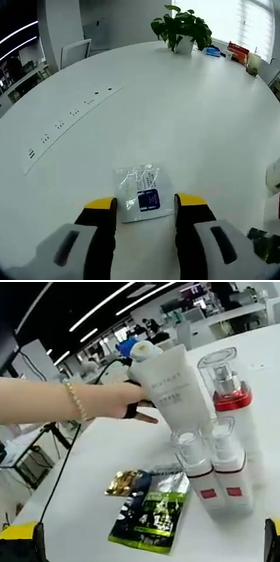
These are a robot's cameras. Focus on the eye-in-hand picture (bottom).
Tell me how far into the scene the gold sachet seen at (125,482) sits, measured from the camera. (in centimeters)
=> 37 cm
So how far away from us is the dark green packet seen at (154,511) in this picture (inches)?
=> 10 in
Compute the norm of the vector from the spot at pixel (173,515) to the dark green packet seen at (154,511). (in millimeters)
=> 34 mm
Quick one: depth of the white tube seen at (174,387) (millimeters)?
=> 192 mm
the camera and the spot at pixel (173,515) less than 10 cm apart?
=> nope
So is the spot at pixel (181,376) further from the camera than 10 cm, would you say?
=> yep
